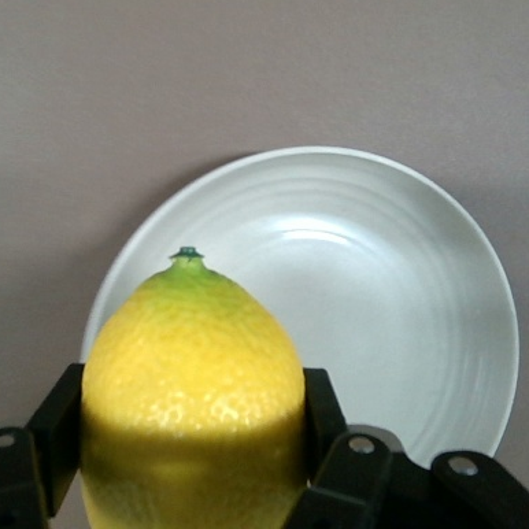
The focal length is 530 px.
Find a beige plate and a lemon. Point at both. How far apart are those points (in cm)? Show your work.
Beige plate: at (404, 284), depth ≈ 25.1 cm
Lemon: at (195, 385), depth ≈ 11.3 cm
Difference across the image ≈ 9.0 cm
Depth difference = 25.1 − 11.3 = 13.8 cm
Straight-line distance = √(difference across the image² + depth difference²) = √(9.0² + 13.8²) = 16.5 cm
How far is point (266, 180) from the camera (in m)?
0.23
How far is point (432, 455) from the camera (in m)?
0.25
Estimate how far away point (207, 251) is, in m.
0.23
